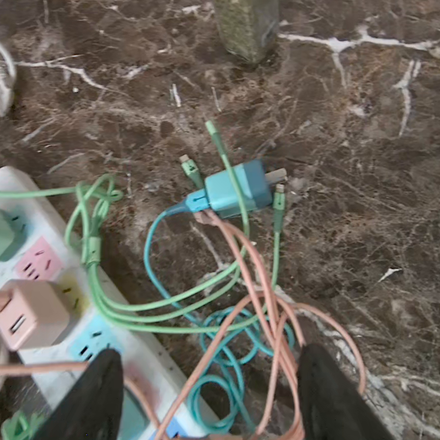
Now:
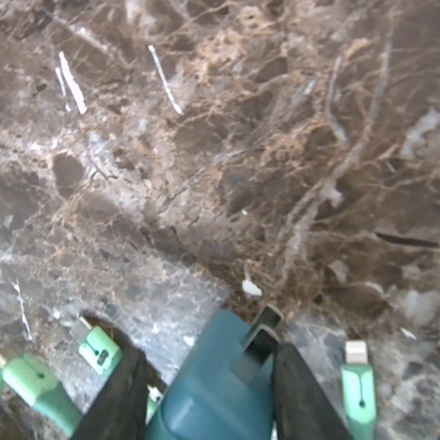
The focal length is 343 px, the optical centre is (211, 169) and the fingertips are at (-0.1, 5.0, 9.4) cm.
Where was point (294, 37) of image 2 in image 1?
[266, 92]
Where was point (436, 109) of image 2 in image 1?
[309, 120]
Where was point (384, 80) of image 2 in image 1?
[294, 109]
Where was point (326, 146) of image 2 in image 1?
[272, 128]
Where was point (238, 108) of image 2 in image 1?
[243, 112]
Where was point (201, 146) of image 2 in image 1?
[226, 123]
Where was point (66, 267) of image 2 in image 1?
[156, 166]
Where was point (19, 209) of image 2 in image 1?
[138, 141]
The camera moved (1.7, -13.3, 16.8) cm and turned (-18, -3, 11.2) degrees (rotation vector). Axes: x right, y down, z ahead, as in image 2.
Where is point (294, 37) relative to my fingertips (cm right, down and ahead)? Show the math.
Match in image 1: (266, 92)
Lens distortion: small
Corrected for the turn = (266, 92) rotated by (18, 3, -11.2) degrees = (264, -48)
Parallax in y = -48 - 37 = -85 px
Pixels from centre = -48 - 169 = -217 px
Depth = (focal length * move down - pixels from centre * move ahead) / parallax = (343 * (-13.3) - (-217) * 16.8) / (-85) = (-4561.9 - (-3645.6)) / (-85) = -916.3 / (-85) = 10.8 cm
Right of the camera: about 2.6 cm
Down from the camera: about -3.8 cm
From the fingertips = (right, down, depth) - fingertips = (2.6, -3.8, 10.8) - (-0.1, 5.0, 9.4) = (2.7, -8.8, 1.4) cm
Between the fingers? no
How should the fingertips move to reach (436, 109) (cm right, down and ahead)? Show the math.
Match in image 1: (309, 120)
Lens distortion: small
Corrected for the turn = (309, 120) rotated by (18, 3, -11.2) degrees = (317, -24)
Parallax in y = -24 - 109 = -133 px
Pixels from centre = -24 - 169 = -193 px
Depth = (focal length * move down - pixels from centre * move ahead) / parallax = (343 * (-13.3) - (-193) * 16.8) / (-133) = (-4561.9 - (-3242.4)) / (-133) = -1319.5 / (-133) = 9.9 cm
Right of the camera = (x - centre x) * depth / focal length = (436 - 211) * 9.9 / 343 = 6.5 cm
Down from the camera = (y - centre y) * depth / focal length = (109 - 169) * 9.9 / 343 = -1.7 cm
From the fingertips = (right, down, depth) - fingertips = (6.5, -1.7, 9.9) - (-0.1, 5.0, 9.4) = (6.6, -6.7, 0.5) cm
Between the fingers? no
